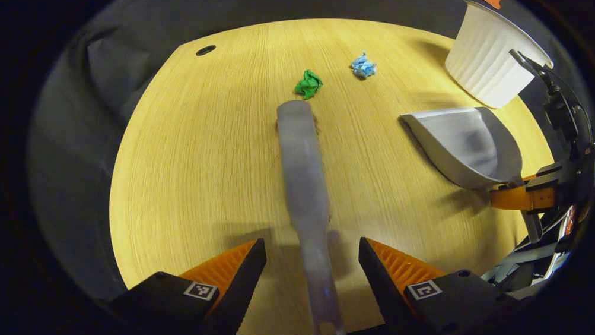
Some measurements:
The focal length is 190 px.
Question: I'd like to know the distance between the spot at (223, 247) and the blue paper wad at (363, 65). Answer in millimetres. Tell me briefly.
Answer: ~358 millimetres

Question: How far does the camera sit from the blue paper wad at (363, 65) in millimetres? Answer in a sentence.
Answer: It's about 261 millimetres away.

Question: how far away is the green paper wad at (308, 84) from the spot at (196, 35)
Answer in millimetres. Tell me briefly.
Answer: Around 487 millimetres.

